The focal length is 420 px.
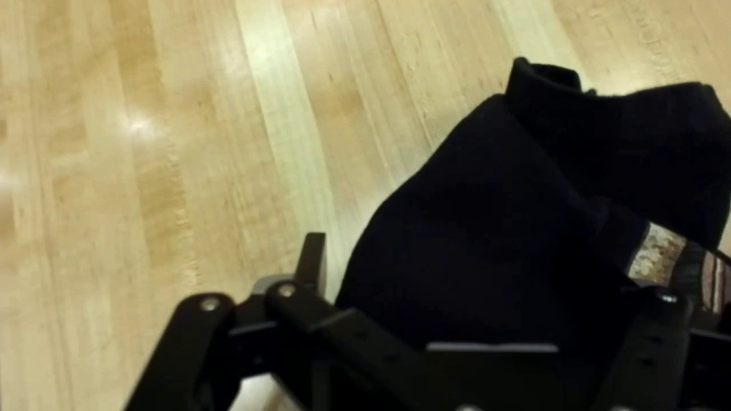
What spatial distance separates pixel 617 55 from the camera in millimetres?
201

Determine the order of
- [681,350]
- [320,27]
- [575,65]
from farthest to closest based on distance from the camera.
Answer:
[320,27] → [575,65] → [681,350]

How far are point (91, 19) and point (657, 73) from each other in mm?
318

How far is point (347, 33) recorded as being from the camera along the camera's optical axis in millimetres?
230

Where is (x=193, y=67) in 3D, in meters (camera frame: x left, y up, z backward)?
(0.099, 0.080, -0.242)

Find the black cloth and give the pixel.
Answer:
[468, 217]

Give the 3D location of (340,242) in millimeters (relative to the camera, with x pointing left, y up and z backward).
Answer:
(12, -18, -208)

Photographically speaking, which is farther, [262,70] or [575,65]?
[262,70]

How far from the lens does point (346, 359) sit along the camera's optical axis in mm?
83

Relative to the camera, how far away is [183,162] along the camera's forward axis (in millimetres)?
231

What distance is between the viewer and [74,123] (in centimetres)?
24.7

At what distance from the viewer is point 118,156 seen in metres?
0.238

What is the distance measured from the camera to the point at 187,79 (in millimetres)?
241

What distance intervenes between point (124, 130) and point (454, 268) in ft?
0.663

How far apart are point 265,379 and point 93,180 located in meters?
0.149

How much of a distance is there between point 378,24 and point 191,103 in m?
0.114

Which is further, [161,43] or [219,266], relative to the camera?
[161,43]

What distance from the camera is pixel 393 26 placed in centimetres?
22.6
